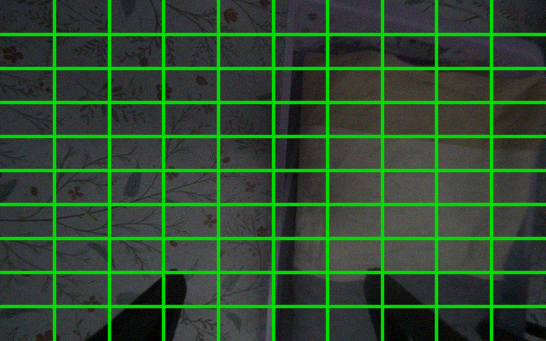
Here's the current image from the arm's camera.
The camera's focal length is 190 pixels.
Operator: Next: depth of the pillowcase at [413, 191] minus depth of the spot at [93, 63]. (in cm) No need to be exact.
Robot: about -4 cm
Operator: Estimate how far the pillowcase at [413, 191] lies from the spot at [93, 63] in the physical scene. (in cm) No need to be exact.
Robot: about 31 cm
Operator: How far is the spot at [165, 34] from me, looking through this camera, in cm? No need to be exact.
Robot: about 20 cm
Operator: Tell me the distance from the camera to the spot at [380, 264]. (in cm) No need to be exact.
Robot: about 15 cm
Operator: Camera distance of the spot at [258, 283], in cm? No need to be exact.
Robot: about 22 cm
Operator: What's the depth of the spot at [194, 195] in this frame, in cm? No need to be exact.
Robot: about 21 cm
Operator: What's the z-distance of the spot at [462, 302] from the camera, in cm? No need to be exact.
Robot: about 16 cm
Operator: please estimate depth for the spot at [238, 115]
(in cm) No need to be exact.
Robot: about 21 cm
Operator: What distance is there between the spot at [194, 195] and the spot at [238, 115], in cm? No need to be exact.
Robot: about 9 cm
